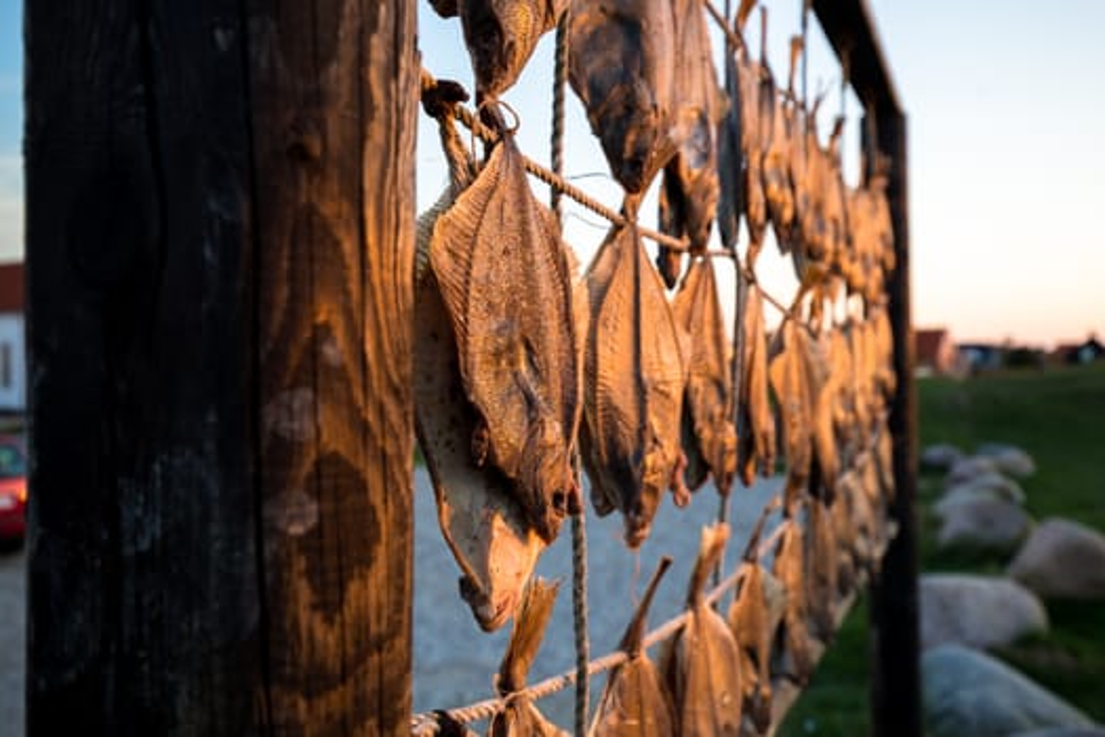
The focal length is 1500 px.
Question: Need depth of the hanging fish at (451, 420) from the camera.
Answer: 0.878 m

